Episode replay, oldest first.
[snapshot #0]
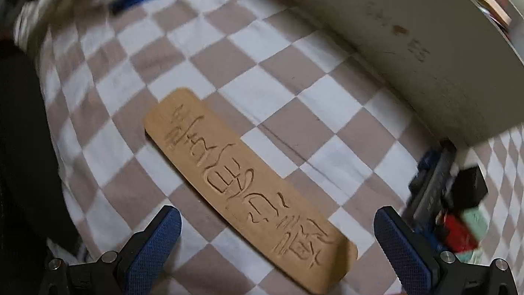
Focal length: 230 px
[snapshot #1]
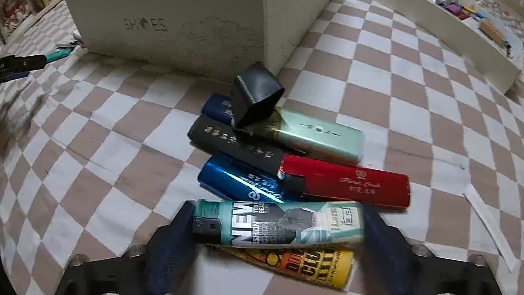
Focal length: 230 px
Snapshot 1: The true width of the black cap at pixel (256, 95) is 3.2 cm.
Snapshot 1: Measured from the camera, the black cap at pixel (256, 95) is 11.5 cm away.
